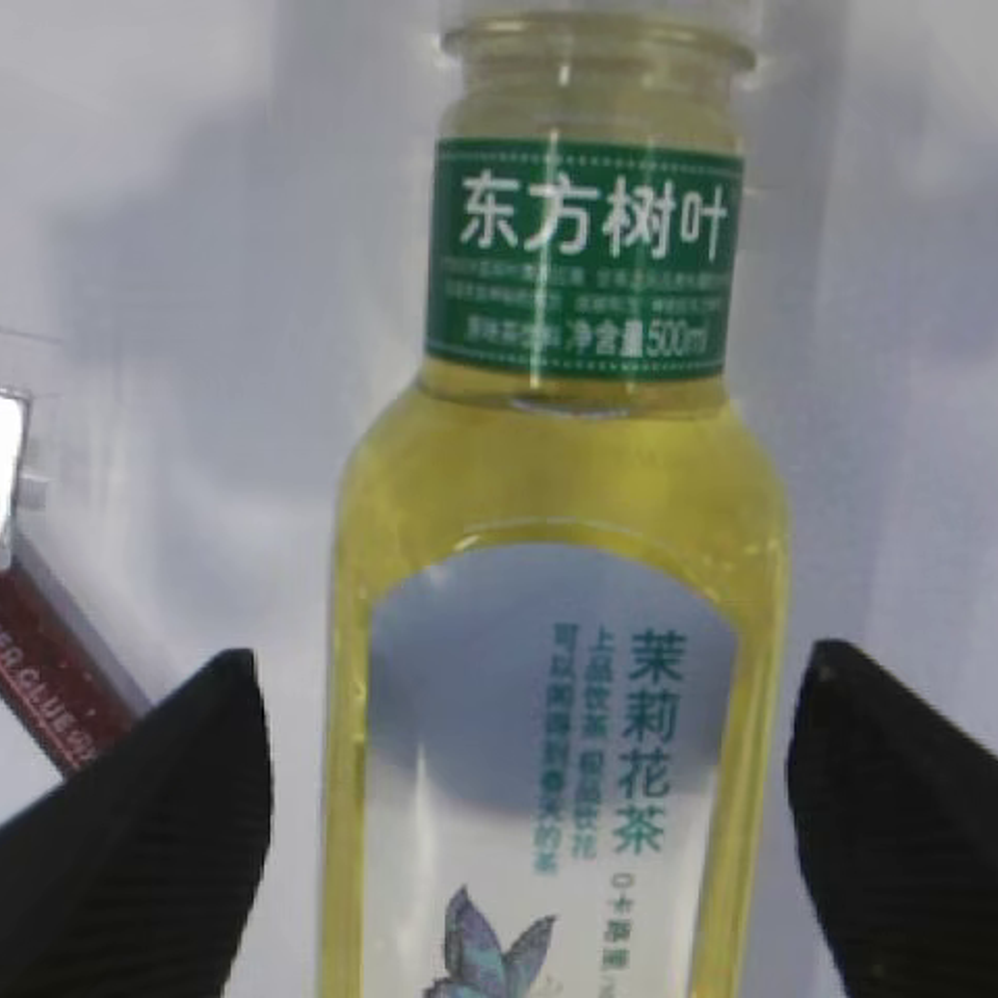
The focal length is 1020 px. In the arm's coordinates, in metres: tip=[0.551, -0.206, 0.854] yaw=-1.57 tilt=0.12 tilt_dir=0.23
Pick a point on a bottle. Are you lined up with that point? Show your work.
Bottle: pixel (560, 587)
Spot straight below the gripper: (524, 673)
Error right in the picture ≈ 0.004 m
Error up in the picture ≈ 0.012 m
Picture right, in the arm's axes = (cos(yaw), sin(yaw)) = (cos(-1.57), sin(-1.57)) = (0.001, -1.000)
Picture up, in the arm's axes = (-sin(yaw), cos(yaw)) = (1.000, 0.001)
Move = error right × picture right + error up × picture up = 0.004 × (0.001, -1.000) + 0.012 × (1.000, 0.001) = (0.012, -0.004) m
New position = tip + move = (0.551, -0.206) + (0.012, -0.004) = (0.563, -0.210) m
Length of the move = √(0.012² + (-0.004)²) = 0.013 m
Lined up (within 0.02 m)? 0.013 < 0.02, so yes
